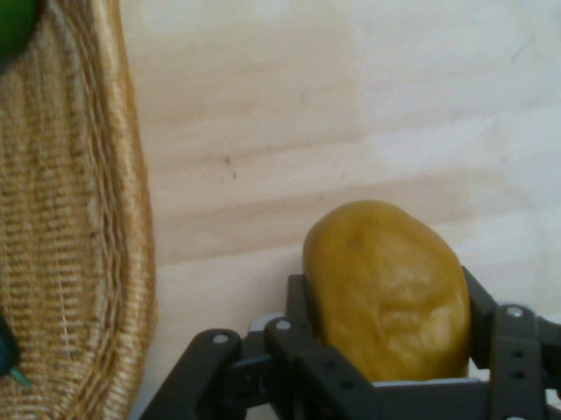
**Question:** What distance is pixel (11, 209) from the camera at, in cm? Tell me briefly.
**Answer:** The depth is 27.2 cm.

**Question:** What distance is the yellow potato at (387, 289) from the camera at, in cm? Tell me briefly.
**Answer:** The depth is 15.1 cm.

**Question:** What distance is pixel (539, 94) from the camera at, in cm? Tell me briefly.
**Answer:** The depth is 25.9 cm.

